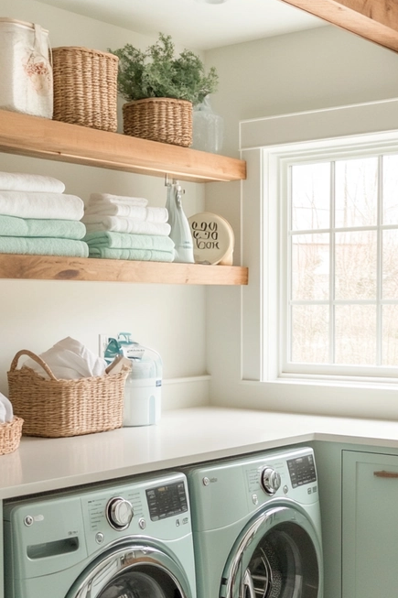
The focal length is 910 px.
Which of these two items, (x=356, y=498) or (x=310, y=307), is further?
(x=310, y=307)

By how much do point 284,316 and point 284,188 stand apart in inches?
21.7

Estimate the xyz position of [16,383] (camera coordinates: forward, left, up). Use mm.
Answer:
(2982, 599, -277)

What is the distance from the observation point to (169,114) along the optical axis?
336cm

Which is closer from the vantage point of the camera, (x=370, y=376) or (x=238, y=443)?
(x=238, y=443)

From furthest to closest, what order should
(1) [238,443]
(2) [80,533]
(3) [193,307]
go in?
1. (3) [193,307]
2. (1) [238,443]
3. (2) [80,533]

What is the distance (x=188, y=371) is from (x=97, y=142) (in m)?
1.27

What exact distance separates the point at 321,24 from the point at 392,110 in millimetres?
477

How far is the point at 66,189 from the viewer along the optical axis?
3.39 meters

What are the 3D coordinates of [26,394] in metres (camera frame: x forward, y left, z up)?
(2.94, 0.56, -0.31)

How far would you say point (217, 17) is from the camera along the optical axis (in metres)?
3.57

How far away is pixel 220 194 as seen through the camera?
401cm

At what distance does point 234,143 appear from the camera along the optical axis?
395 cm

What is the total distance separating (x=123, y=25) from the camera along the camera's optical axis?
3624mm

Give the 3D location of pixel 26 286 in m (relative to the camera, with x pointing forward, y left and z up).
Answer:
(3.25, 0.61, 0.04)

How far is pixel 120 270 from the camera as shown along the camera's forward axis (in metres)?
3.11

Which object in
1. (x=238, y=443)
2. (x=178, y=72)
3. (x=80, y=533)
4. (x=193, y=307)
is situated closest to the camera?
(x=80, y=533)

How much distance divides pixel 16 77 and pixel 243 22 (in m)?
1.19

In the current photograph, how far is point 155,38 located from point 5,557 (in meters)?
2.39

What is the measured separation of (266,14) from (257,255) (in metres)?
0.96

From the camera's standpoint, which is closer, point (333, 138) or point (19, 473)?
point (19, 473)

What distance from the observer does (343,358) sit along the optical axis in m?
3.76

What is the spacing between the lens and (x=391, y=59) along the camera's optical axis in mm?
3502
